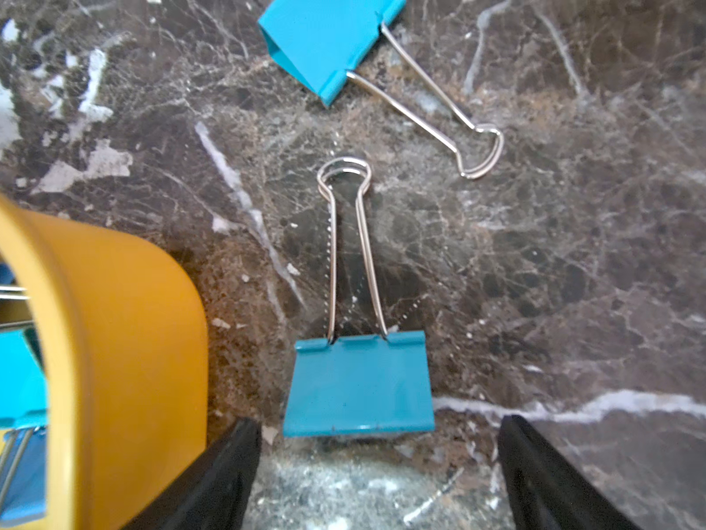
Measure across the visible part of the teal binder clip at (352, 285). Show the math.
Actual span: about 9.6 cm
Edge pixels: (347, 156), (359, 433)
Span in the image = sqrt((359 - 347)^2 + (433 - 156)^2) = 277 px
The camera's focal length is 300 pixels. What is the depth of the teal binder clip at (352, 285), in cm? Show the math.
Distance from the camera = focal length * actual span / span in the image = 300 * 9.6 / 277 = 10.4 cm
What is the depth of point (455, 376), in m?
0.12
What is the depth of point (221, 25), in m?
0.13
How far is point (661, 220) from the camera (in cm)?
11.3
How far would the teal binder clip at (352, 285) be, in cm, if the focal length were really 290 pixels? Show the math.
Distance from the camera = focal length * actual span / span in the image = 290 * 9.6 / 277 = 10.1 cm
